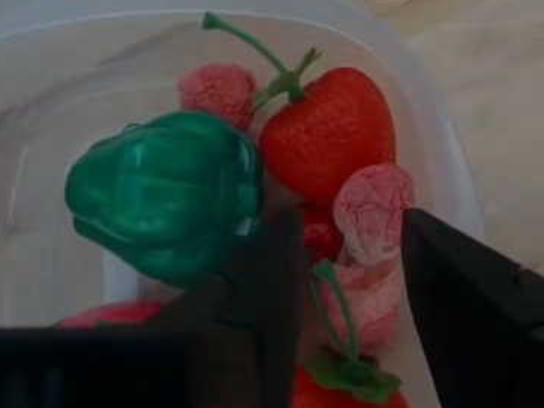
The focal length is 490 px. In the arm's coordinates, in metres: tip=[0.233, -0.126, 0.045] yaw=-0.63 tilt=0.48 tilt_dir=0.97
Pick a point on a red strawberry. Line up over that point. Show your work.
Red strawberry: at (327, 132)
Where the gripper would land: (348, 232)
Offset right in the image ≈ -0.005 m
Offset up in the image ≈ 0.025 m
Image right, in the arm's axes = (cos(yaw), sin(yaw)) = (cos(-0.63), sin(-0.63)) = (0.808, -0.589)
Image up, in the arm's axes = (-sin(yaw), cos(yaw)) = (0.589, 0.808)
Move = offset right * image right + offset up * image up = -0.005 * (0.808, -0.589) + 0.025 * (0.589, 0.808) = (0.011, 0.023) m
Goal = tip + move = (0.233, -0.126) + (0.011, 0.023) = (0.244, -0.103) m
Distance to move = sqrt(0.011^2 + 0.023^2) = 0.025 m
Lined up to begin with (within 0.02 m)? 0.025 >= 0.02, so no
